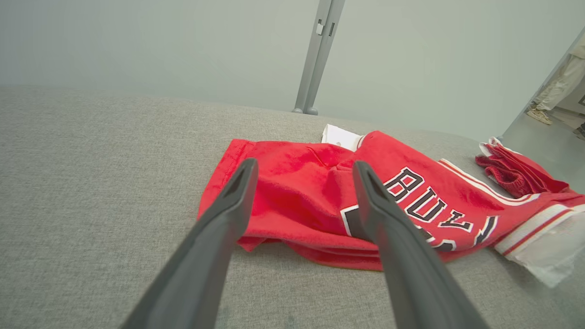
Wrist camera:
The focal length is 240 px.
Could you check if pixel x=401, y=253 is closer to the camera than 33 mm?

No

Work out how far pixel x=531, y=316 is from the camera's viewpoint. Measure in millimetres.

206 mm

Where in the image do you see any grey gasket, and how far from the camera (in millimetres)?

Not visible

